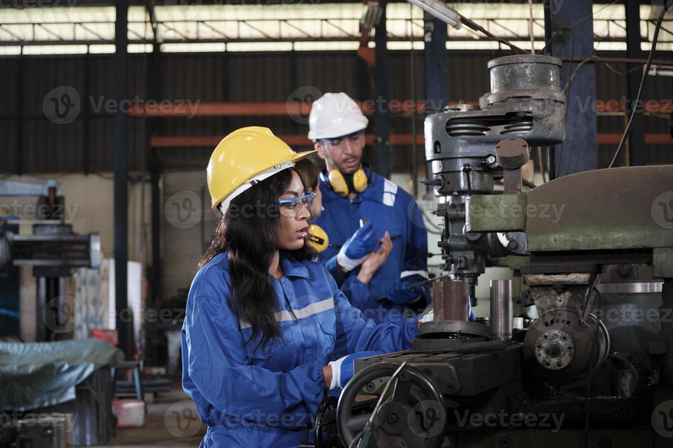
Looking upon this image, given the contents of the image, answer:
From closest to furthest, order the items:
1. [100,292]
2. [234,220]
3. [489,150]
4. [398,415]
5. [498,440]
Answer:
[398,415]
[498,440]
[234,220]
[489,150]
[100,292]

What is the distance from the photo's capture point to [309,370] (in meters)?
1.36

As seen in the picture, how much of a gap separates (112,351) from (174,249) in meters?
6.28

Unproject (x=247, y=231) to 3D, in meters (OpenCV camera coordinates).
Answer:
(-0.20, 0.02, 1.53)

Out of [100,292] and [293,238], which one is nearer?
[293,238]

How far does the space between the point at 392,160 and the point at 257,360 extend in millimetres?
9276

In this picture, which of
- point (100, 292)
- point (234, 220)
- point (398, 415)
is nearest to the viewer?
point (398, 415)

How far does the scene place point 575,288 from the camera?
1.15 metres

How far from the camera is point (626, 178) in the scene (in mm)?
1109

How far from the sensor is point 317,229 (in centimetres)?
237

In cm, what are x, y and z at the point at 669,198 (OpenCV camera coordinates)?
(52, -4, 108)

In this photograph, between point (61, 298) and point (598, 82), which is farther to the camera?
point (598, 82)

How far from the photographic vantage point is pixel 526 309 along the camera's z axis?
2.88 metres

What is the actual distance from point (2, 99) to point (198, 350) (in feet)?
36.8

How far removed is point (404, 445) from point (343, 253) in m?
1.55

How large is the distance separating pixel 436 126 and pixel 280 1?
9.31 meters

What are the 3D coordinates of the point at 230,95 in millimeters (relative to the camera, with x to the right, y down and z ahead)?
(-1711, -2090, 11258)

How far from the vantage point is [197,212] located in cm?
1117

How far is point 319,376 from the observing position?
4.44 feet

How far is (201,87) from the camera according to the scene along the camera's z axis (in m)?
11.2

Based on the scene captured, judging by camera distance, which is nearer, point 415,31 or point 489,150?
point 489,150

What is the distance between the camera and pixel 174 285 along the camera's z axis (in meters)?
11.2

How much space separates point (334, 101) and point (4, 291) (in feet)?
27.7
